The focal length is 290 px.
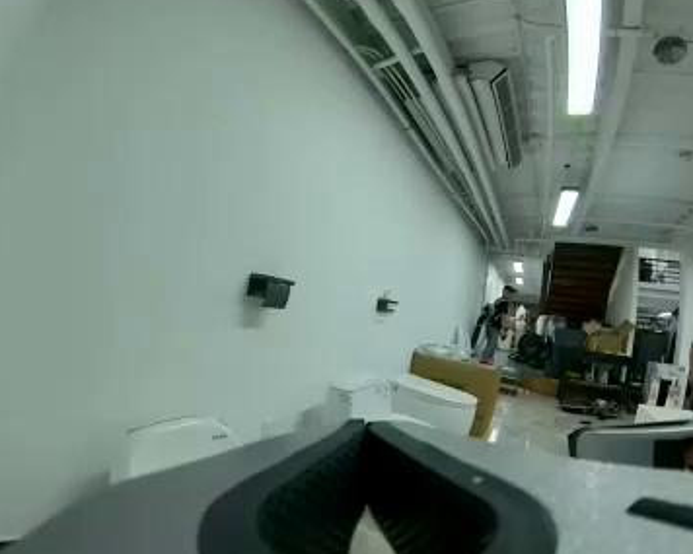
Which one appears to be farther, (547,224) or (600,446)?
(547,224)

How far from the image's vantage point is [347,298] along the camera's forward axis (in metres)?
1.783

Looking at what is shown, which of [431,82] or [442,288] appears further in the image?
[442,288]

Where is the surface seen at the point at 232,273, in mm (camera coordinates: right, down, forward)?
(-455, -16, 1141)

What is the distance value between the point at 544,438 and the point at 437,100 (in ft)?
10.288

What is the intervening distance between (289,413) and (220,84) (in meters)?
1.535

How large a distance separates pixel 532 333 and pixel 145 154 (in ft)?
18.217

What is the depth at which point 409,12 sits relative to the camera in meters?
1.184

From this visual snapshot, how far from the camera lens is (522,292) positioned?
4864mm

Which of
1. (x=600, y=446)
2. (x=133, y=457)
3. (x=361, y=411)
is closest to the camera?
(x=600, y=446)

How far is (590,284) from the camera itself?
4.391m

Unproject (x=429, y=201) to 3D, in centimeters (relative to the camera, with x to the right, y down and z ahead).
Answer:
(79.6, -74.1, 273.0)

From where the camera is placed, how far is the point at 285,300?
125.0 cm

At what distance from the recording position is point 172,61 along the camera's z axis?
820 millimetres

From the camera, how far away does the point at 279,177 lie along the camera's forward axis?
128.8cm

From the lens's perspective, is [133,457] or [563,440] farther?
[563,440]

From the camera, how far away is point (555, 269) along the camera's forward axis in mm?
4805

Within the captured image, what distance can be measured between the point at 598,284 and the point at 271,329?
18.879 feet

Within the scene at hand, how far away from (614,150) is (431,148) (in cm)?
186.4

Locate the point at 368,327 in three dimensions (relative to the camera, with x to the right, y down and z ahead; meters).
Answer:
(0.153, 0.351, 2.009)

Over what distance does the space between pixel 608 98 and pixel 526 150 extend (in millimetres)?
1114

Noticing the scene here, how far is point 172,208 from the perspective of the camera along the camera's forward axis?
0.924 metres

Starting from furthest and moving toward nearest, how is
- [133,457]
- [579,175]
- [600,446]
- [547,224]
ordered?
[547,224] > [579,175] > [133,457] > [600,446]
